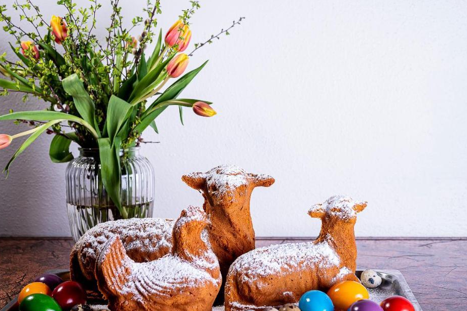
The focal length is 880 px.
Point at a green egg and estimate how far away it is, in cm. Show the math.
Position in the image: (39, 306)
Endpoints: (20, 305), (60, 306)
Span in pixels = √((60 − 20)² + (306 − 305)²) = 40 px
Real span ≈ 4.9 cm
Depth = focal length × real span ÷ span in pixels = 880 × 4.9 ÷ 40 = 107.8 cm
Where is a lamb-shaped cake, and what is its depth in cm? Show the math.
Position in the image: (159, 230)
Endpoints: (70, 265), (272, 181)
Span in pixels = √((272 − 70)² + (265 − 181)²) = 219 px
Real span ≈ 30.0 cm
Depth = focal length × real span ÷ span in pixels = 880 × 30.0 ÷ 219 = 120.5 cm
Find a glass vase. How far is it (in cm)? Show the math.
Position in the image: (96, 195)
Endpoints: (67, 204), (153, 174)
Span in pixels = √((153 − 67)² + (204 − 174)²) = 91 px
Real span ≈ 14.2 cm
Depth = focal length × real span ÷ span in pixels = 880 × 14.2 ÷ 91 = 137.3 cm
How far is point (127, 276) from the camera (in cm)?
107.0
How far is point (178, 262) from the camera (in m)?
1.092
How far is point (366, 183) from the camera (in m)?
1.633
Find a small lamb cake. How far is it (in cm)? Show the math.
Position in the image: (297, 262)
Endpoints: (225, 307), (365, 206)
Span in pixels = √((365 − 225)² + (307 − 206)²) = 173 px
Real span ≈ 22.5 cm
Depth = focal length × real span ÷ span in pixels = 880 × 22.5 ÷ 173 = 114.5 cm
